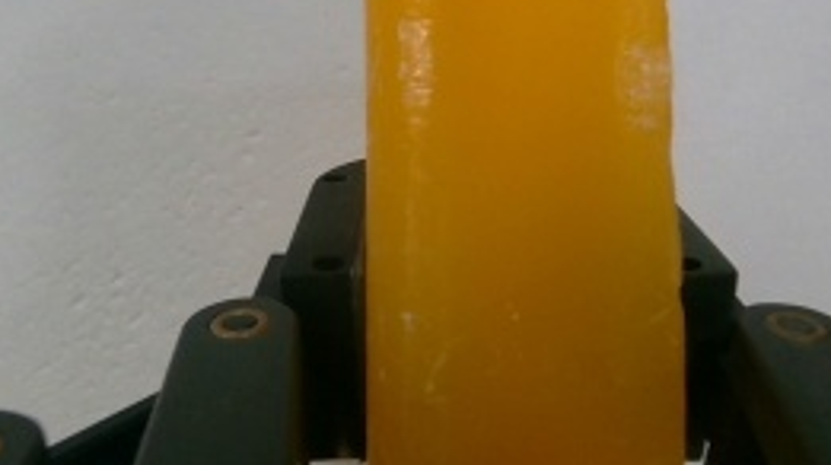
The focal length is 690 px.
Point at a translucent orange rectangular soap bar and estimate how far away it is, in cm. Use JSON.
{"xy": [523, 253], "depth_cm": 7.4}
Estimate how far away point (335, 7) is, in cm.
15.3
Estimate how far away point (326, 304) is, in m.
0.083
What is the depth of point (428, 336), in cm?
7.3
